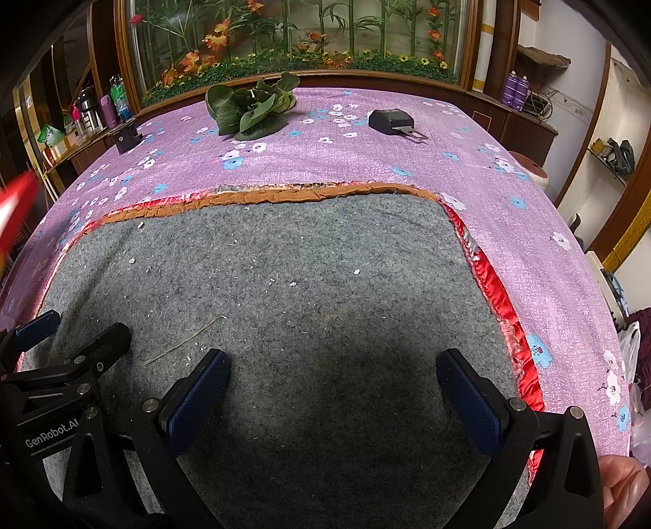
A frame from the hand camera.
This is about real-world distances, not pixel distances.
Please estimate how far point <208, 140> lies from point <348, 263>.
Just about 305 millimeters.
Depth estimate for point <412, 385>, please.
103 millimeters.
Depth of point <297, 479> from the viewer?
About 79 millimeters.
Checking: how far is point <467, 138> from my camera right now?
Maybe 286 millimeters.
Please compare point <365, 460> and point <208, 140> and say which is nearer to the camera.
The nearer one is point <365, 460>.
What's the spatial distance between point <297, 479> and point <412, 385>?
Close to 66 millimeters.
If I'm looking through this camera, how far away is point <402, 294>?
131 millimeters or so.
